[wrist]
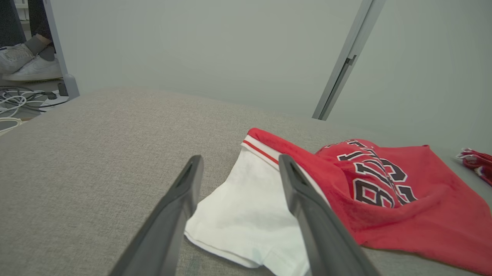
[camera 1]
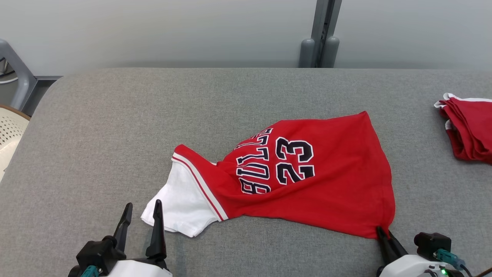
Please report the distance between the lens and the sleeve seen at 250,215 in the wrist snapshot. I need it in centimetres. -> 17.7
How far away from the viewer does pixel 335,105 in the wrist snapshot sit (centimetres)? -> 74.0
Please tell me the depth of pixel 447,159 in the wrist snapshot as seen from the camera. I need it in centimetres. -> 41.6
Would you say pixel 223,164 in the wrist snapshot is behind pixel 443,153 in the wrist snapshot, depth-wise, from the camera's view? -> No
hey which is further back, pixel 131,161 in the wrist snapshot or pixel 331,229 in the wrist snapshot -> pixel 131,161 in the wrist snapshot
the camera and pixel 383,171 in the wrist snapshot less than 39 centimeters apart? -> Yes
